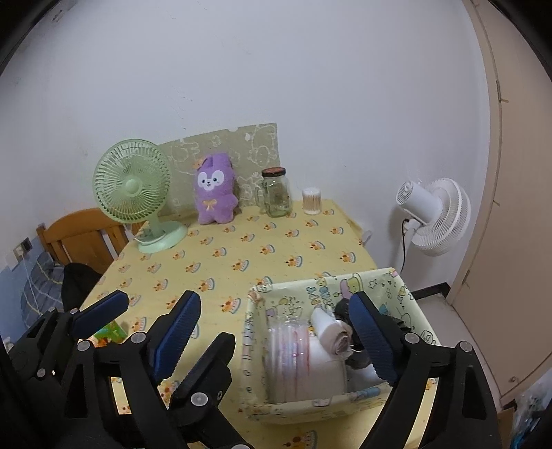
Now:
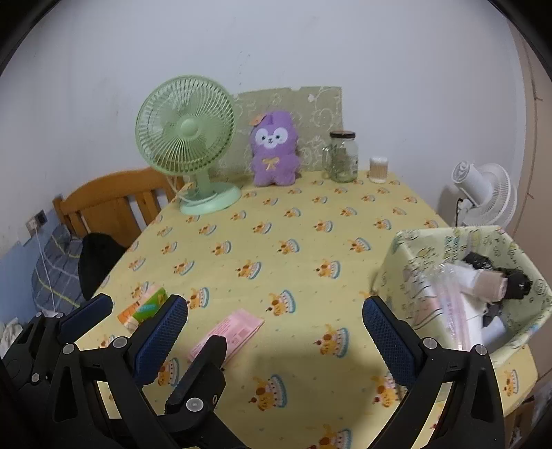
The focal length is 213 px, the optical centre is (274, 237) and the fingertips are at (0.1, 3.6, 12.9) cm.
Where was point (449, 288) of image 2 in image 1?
[300, 337]
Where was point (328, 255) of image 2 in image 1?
[235, 292]
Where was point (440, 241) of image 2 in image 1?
[302, 291]
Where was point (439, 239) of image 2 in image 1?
[299, 289]
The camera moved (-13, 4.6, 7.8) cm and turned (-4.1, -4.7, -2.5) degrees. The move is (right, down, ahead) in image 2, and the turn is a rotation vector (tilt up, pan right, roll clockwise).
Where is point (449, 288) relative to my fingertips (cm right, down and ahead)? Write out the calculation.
Match in image 1: (300, 337)
Lens distortion: too large to triangulate
Depth ≈ 14.3 cm
Right of the camera ≈ 16.2 cm
Down from the camera ≈ 4.7 cm
Offset = (right, down, depth) - fingertips = (16.2, 4.7, 14.3) - (0.1, 3.6, 12.9) = (16.1, 1.1, 1.4) cm
Would the fingertips close on that exact spot? no
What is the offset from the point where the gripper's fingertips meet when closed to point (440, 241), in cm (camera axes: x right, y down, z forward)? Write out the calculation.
Match in image 1: (302, 291)
Lens distortion: too large to triangulate
Depth ≈ 18.1 cm
Right of the camera ≈ 18.2 cm
Down from the camera ≈ 0.5 cm
Offset = (right, down, depth) - fingertips = (18.2, 0.5, 18.1) - (0.1, 3.6, 12.9) = (18.1, -3.1, 5.2) cm
Would the fingertips close on that exact spot? no
